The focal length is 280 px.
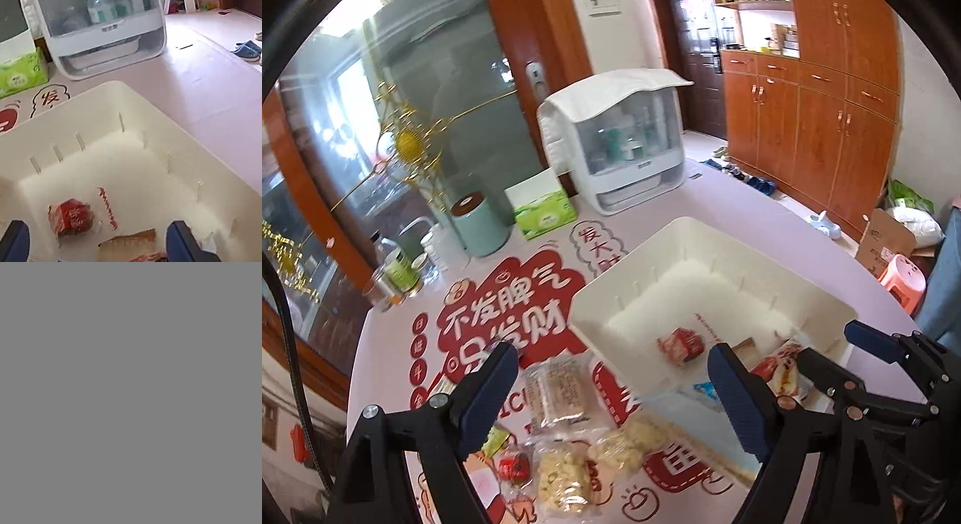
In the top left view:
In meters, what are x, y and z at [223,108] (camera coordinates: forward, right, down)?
(0.436, 0.150, -0.036)

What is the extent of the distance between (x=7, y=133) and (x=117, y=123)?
6.34 inches

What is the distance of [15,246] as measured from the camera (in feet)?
0.304

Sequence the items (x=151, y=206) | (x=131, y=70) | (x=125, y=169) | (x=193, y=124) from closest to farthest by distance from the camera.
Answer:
1. (x=151, y=206)
2. (x=125, y=169)
3. (x=193, y=124)
4. (x=131, y=70)

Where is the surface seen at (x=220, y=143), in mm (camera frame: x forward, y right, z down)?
(382, 126, 16)

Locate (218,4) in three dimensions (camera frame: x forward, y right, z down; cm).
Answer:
(292.0, 102.9, -145.4)

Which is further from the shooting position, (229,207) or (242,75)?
(242,75)

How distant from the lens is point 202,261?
0.088 m

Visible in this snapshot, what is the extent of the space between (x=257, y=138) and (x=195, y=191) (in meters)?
0.141

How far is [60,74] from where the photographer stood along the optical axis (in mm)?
629

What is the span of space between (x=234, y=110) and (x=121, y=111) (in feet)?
0.593

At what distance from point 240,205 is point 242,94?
0.901 ft

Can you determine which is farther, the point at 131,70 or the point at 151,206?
the point at 131,70

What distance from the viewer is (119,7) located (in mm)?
519

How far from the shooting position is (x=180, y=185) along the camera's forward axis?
331 millimetres

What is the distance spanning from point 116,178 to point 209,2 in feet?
10.423

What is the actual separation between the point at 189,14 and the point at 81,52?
2.750 m

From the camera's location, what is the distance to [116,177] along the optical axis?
360 millimetres

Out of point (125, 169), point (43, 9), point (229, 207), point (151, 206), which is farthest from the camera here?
point (43, 9)

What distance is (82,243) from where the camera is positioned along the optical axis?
291mm

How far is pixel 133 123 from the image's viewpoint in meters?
0.398

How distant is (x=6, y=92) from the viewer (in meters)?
0.596

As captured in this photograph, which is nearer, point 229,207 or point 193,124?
point 229,207
